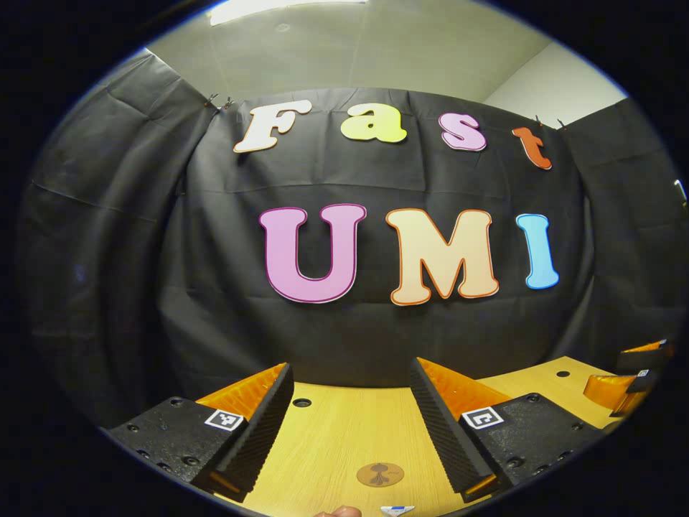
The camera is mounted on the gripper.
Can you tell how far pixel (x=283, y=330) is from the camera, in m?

0.634m

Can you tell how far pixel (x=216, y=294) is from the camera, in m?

0.640m

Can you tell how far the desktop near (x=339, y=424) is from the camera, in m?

0.414m

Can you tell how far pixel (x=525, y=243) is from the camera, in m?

0.580m

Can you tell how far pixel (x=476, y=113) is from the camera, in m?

0.703m

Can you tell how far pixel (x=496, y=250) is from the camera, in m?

0.596m

